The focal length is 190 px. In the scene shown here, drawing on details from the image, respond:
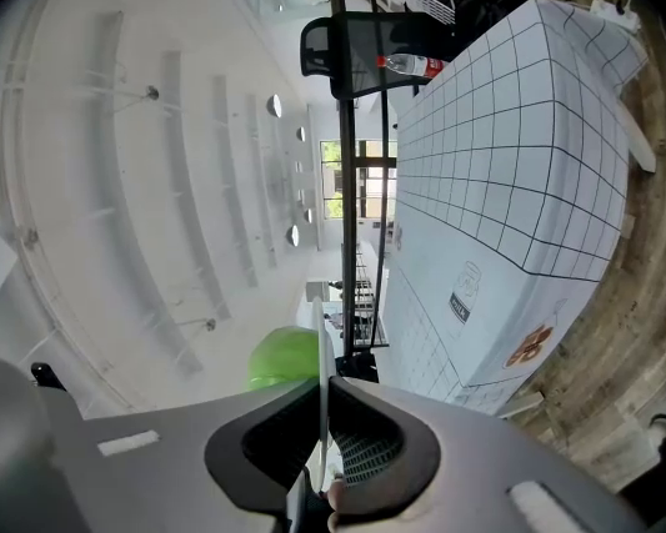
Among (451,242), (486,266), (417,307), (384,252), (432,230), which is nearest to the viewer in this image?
(486,266)

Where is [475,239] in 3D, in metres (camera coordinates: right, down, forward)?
(0.303, -0.063, 0.351)

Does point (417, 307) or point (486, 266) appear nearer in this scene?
point (486, 266)

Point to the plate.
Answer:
[321,333]

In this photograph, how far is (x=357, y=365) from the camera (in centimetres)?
135.9

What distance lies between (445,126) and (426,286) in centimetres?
48.1

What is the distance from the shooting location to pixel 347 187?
99.3 cm

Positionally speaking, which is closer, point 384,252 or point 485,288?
point 485,288

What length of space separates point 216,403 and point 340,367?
151.8cm

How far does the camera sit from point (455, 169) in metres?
0.398

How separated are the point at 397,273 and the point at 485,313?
60.7 cm

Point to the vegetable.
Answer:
(276, 355)

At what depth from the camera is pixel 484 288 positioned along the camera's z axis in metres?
0.322

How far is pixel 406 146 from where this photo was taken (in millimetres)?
701

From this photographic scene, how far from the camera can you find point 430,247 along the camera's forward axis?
572 mm

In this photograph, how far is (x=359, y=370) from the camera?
1.332 m

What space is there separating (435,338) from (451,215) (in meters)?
0.359

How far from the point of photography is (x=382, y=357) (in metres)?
1.020

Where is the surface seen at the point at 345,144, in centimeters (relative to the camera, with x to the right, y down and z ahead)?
(6.6, -63.8, 89.9)
